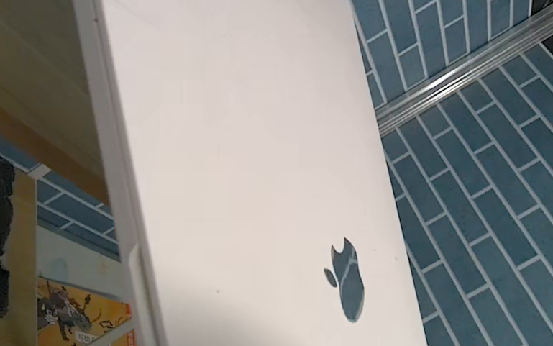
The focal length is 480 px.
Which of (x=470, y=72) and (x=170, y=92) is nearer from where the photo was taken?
(x=170, y=92)

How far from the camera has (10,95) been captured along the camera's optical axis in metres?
0.232

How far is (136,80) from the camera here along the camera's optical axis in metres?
0.117

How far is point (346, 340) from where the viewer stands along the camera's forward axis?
178mm

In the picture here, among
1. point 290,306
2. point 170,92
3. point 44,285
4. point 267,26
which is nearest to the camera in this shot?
point 170,92

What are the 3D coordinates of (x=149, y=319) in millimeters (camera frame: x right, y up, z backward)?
(-26, -29, -108)

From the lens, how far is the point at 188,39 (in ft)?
0.458

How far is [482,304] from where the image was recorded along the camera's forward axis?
0.687 meters

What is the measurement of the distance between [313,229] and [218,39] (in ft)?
0.231

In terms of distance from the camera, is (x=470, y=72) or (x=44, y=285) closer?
(x=44, y=285)

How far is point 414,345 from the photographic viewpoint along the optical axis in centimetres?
24.4

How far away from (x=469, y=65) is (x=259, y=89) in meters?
0.760

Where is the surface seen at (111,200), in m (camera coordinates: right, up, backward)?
(-0.036, -0.006, -0.112)

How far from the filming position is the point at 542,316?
2.128 feet

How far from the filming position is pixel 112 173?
11.2 centimetres

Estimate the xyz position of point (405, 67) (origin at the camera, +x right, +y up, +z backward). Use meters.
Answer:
(0.224, 0.167, -0.804)

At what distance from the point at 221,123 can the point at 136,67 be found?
0.102 ft

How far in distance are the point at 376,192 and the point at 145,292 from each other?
0.542ft

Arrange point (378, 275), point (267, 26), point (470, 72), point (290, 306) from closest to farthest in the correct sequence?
point (290, 306), point (267, 26), point (378, 275), point (470, 72)

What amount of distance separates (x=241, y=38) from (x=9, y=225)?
1.096ft

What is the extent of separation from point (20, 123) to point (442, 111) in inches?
29.27

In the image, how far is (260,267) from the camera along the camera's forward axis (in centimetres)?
14.0

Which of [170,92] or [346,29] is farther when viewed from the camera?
[346,29]
